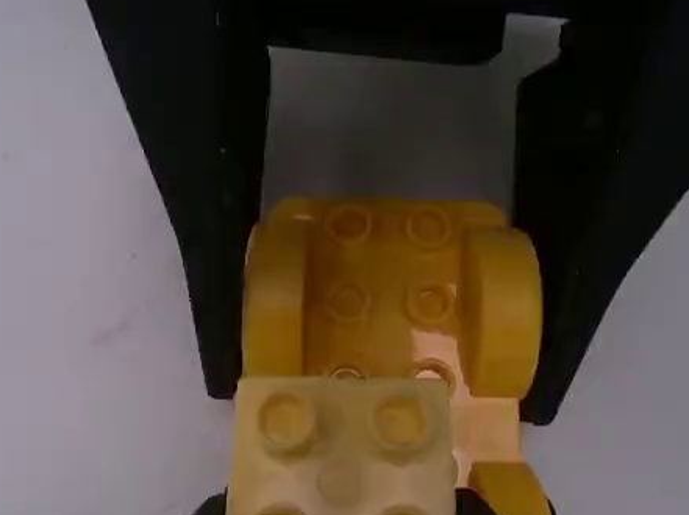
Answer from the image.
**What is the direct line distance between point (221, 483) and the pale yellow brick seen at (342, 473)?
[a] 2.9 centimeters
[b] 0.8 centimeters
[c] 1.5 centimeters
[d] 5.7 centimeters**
[d]

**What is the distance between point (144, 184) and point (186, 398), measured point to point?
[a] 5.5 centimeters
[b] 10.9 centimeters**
[a]

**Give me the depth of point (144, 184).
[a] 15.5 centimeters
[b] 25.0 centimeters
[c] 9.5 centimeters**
[a]

